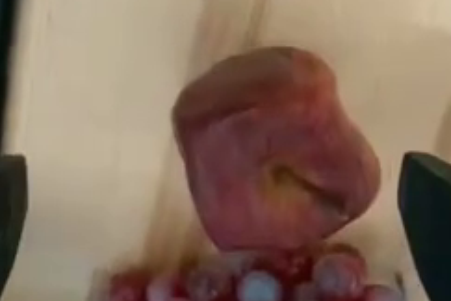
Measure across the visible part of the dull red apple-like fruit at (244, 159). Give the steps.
True span ≈ 5.0 cm
Opposite edges: (188, 181), (350, 119)
Span in pixels = √((350 − 188)² + (181 − 119)²) = 173 px
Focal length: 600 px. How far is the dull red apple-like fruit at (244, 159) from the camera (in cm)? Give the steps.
Depth = focal length × true span / span in pixels = 600 × 5.0 / 173 = 17.3 cm
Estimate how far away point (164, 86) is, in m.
0.24
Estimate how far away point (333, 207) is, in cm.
17.4
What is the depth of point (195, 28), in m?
0.23
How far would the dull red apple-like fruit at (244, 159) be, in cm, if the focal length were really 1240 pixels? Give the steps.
Depth = focal length × true span / span in pixels = 1240 × 5.0 / 173 = 35.8 cm
